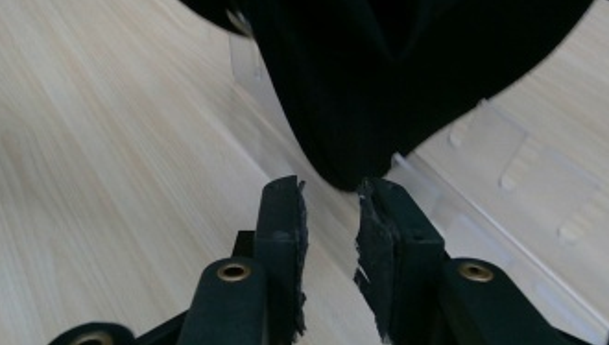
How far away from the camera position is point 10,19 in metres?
0.333

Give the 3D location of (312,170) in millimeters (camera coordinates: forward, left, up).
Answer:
(265, -5, 1)

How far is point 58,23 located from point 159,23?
0.275 ft

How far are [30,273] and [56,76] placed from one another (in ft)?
0.522

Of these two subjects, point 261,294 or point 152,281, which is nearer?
point 261,294

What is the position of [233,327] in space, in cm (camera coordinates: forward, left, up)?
(5.8, 1.1, -2.3)

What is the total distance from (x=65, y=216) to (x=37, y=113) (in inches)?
3.63

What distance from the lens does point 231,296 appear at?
0.214 ft

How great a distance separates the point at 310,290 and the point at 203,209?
0.081 meters

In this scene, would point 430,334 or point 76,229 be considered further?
point 76,229

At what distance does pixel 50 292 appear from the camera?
20.6 cm

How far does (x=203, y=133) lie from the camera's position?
27.6 cm

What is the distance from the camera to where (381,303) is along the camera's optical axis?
84 mm

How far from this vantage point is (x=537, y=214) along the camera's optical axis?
0.828 feet

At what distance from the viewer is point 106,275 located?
0.701 ft

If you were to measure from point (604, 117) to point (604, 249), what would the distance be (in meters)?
0.128

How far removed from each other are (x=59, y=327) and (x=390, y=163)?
19.5cm

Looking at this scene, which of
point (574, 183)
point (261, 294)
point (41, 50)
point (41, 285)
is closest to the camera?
point (261, 294)

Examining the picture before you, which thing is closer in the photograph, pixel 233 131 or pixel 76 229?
pixel 76 229

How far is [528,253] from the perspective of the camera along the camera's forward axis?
0.238m

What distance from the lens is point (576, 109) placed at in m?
0.317

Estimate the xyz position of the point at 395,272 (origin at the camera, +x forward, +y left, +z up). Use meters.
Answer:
(0.077, -0.017, -0.019)

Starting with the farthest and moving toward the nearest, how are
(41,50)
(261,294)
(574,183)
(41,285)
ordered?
(41,50) → (574,183) → (41,285) → (261,294)
